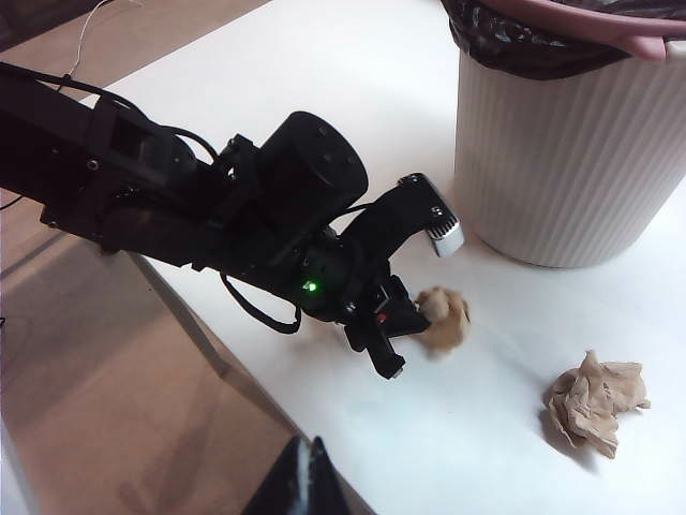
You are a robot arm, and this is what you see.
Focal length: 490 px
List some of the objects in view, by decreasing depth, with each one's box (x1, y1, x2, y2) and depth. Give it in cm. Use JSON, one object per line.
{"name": "crumpled brown paper", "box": [547, 351, 651, 458], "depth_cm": 36.0}
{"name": "white trash bin", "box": [456, 42, 686, 267], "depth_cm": 35.3}
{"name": "black trash bag", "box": [442, 0, 686, 80], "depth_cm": 28.2}

